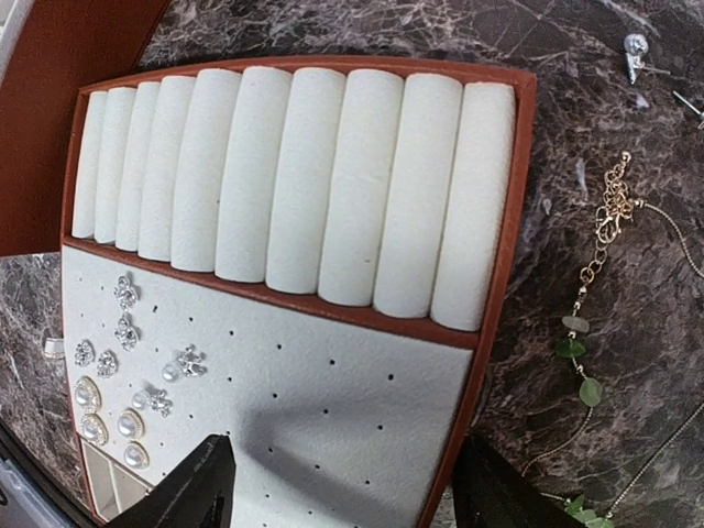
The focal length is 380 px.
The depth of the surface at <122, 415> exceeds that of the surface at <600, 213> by 3 cm.
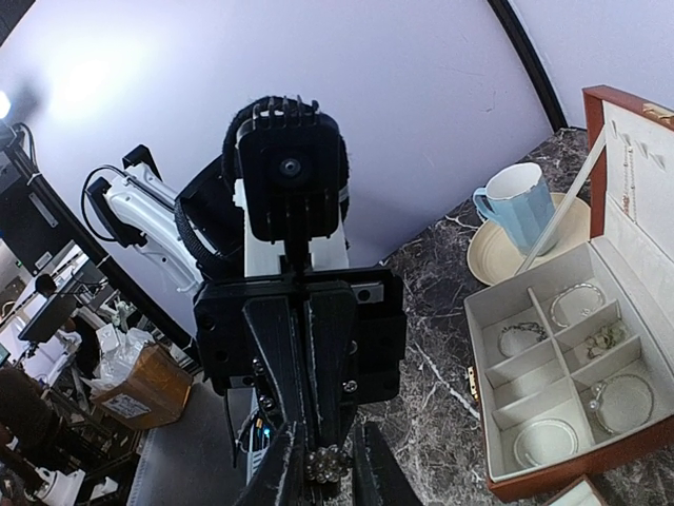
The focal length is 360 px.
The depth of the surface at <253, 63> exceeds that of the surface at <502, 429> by 30 cm.
